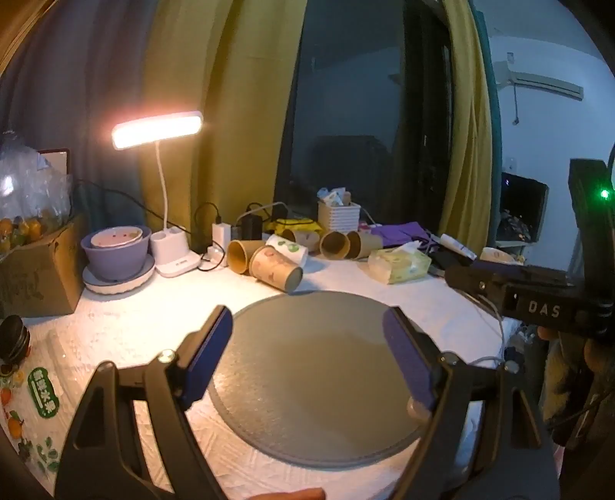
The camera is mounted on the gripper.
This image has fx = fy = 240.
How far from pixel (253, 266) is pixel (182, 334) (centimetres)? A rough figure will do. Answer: Close to 19 centimetres.
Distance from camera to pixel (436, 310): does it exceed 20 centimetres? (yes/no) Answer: yes
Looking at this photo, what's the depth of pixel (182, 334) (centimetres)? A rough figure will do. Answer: 28 centimetres from the camera.
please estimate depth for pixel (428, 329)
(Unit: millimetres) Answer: It's 328 millimetres away.
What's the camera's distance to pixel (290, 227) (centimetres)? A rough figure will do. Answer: The camera is 61 centimetres from pixel (290, 227).
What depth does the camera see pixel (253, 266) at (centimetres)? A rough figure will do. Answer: Approximately 43 centimetres.
